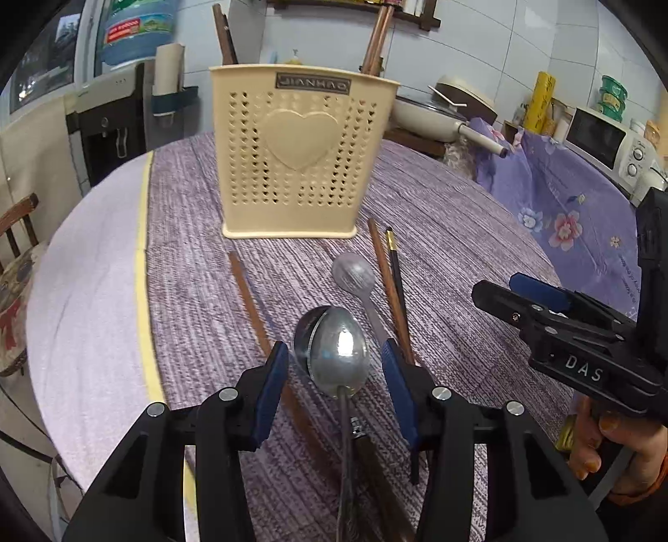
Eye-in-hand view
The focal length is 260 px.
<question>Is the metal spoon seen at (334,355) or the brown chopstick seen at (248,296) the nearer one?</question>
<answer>The metal spoon</answer>
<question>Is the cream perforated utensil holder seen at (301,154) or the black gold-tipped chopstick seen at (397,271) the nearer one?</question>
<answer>The cream perforated utensil holder</answer>
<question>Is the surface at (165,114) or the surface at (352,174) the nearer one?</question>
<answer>The surface at (352,174)</answer>
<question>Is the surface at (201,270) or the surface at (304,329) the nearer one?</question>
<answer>The surface at (304,329)</answer>
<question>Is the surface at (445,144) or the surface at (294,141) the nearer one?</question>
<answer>The surface at (294,141)</answer>
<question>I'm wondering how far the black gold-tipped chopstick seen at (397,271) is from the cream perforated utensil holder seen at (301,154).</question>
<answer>12.8 centimetres</answer>
